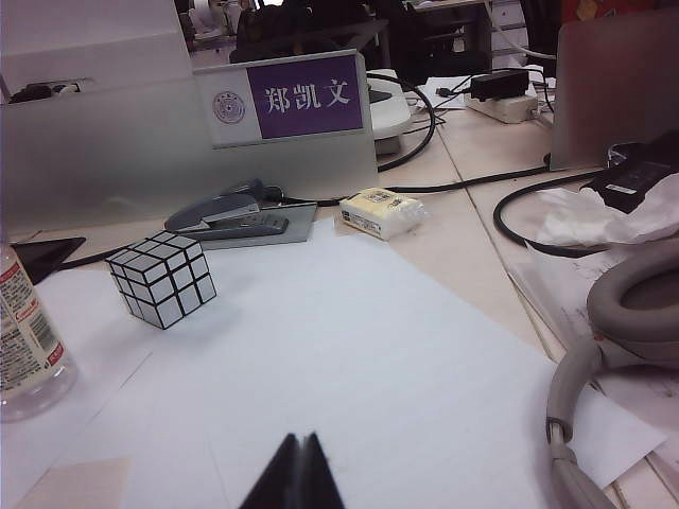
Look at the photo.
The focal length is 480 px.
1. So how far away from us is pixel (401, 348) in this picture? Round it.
I'd estimate 35 centimeters.
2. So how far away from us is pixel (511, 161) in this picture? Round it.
I'd estimate 63 centimeters.
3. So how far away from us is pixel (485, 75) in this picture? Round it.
I'd estimate 80 centimeters.
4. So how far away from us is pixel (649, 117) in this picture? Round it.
I'd estimate 55 centimeters.
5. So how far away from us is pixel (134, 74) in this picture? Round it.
I'd estimate 68 centimeters.
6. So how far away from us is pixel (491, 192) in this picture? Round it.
I'd estimate 56 centimeters.
